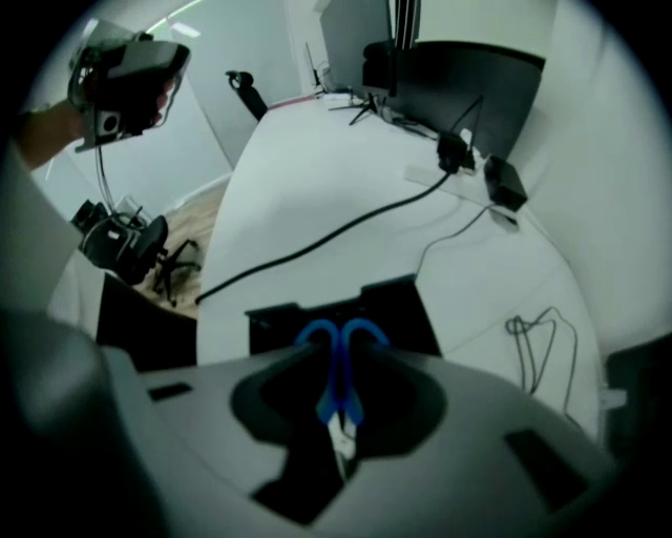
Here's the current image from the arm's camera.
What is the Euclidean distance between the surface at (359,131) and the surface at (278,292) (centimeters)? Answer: It's about 46.9 cm.
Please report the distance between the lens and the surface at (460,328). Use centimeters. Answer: It's roughly 13.0 cm from the lens.
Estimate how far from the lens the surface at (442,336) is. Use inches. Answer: Approximately 5.1 in.
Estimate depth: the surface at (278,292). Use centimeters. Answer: Depth: 16.5 cm.
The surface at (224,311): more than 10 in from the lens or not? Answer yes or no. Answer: No
